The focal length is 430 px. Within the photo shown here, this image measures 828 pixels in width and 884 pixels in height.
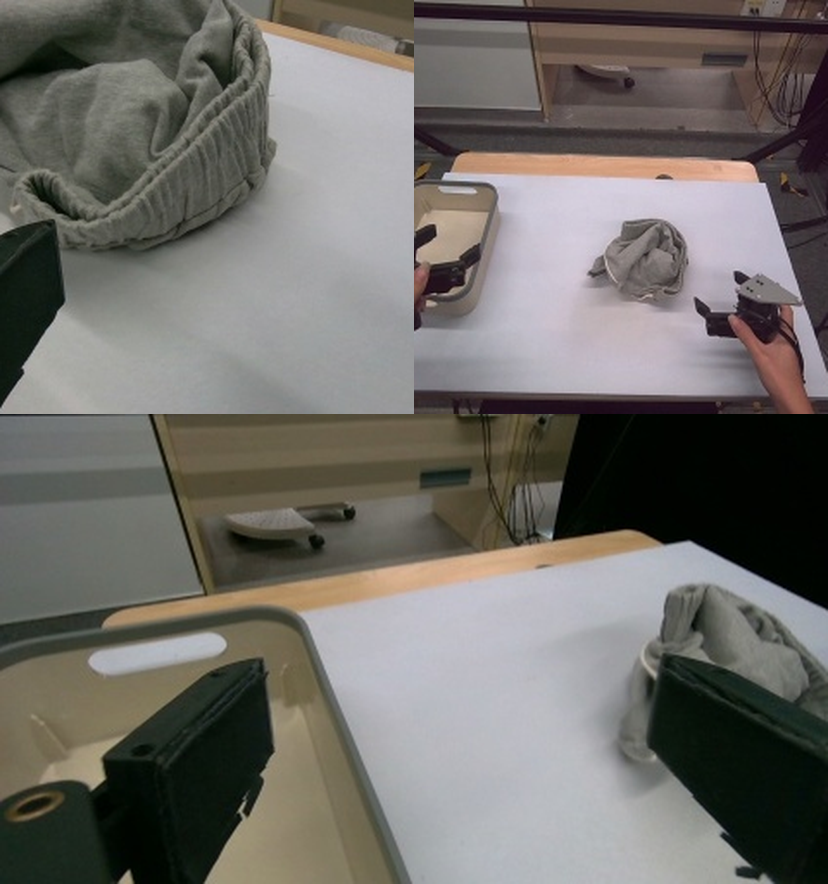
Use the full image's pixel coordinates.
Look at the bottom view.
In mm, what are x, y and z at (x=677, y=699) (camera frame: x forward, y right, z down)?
(83, 52, 10)

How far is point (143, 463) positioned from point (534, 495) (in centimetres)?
140.9

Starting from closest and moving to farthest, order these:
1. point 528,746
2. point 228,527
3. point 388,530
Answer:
1. point 528,746
2. point 228,527
3. point 388,530

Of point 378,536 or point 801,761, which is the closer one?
point 801,761

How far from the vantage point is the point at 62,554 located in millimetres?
1202

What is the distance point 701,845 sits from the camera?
0.906 ft

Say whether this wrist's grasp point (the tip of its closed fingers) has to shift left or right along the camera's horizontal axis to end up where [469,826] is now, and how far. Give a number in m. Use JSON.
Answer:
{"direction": "right", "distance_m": 0.027}

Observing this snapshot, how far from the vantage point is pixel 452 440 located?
59.18 inches

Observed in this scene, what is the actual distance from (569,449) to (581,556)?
4.248 feet

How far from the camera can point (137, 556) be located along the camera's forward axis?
1280 millimetres

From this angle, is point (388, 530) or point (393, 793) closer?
point (393, 793)

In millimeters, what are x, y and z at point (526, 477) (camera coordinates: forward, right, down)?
(1707, 451, -691)

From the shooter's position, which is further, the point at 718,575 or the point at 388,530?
the point at 388,530

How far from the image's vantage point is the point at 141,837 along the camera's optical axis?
61 mm

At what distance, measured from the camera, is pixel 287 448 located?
131.6cm

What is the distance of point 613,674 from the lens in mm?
404

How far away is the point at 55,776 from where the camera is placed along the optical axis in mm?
280

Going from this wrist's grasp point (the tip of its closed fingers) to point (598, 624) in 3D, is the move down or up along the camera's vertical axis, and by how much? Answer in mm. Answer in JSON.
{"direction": "up", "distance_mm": 35}

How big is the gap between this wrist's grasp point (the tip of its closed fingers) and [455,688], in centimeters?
26.6

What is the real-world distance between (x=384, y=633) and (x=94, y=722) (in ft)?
0.804

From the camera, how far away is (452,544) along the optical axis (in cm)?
198.9

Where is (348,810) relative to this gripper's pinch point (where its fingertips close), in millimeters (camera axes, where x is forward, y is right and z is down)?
(118, -46, 81)

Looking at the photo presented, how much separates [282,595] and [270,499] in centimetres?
102.7

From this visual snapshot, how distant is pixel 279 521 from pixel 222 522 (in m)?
0.370

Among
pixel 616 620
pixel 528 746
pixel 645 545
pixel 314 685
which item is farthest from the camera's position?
pixel 645 545

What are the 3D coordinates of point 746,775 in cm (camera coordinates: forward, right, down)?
(6.9, 5.5, 2.1)

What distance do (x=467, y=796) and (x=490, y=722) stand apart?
0.073 m
